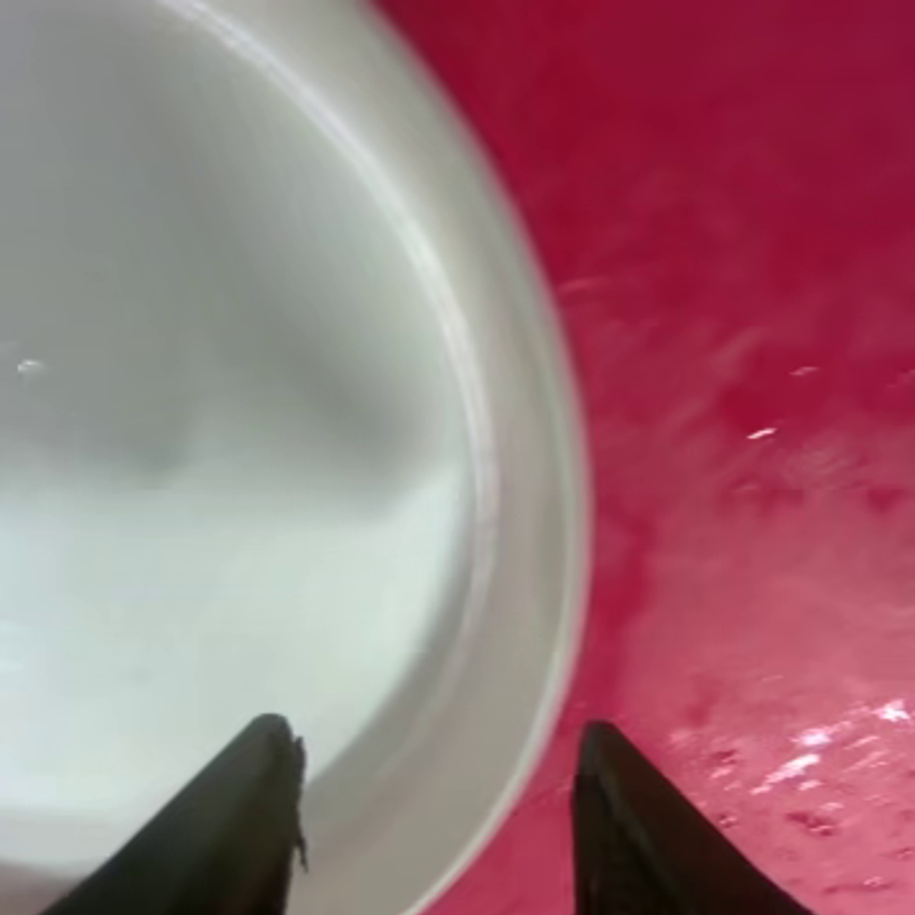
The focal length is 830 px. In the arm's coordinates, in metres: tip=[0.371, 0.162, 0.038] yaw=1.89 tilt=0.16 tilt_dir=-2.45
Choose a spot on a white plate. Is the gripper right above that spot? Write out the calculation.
White plate: pixel (105, 472)
Going straight down, the gripper lands at: (443, 604)
Gap right in the picture: about -0.053 m
Gap up in the picture: about 0.021 m
Picture right, in the arm's axes = (cos(yaw), sin(yaw)) = (cos(1.89), sin(1.89)) = (-0.314, 0.949)
Picture up, in the arm's axes = (-sin(yaw), cos(yaw)) = (-0.949, -0.314)
Move = gap right * picture right + gap up * picture up = -0.053 * (-0.314, 0.949) + 0.021 * (-0.949, -0.314) = (-0.003, -0.057) m
Target = tip + move = (0.371, 0.162) + (-0.003, -0.057) = (0.368, 0.105) m
Length of the move = sqrt((-0.003)^2 + (-0.057)^2) = 0.057 m
Lined up (within 0.02 m)? 0.057 >= 0.02, so no
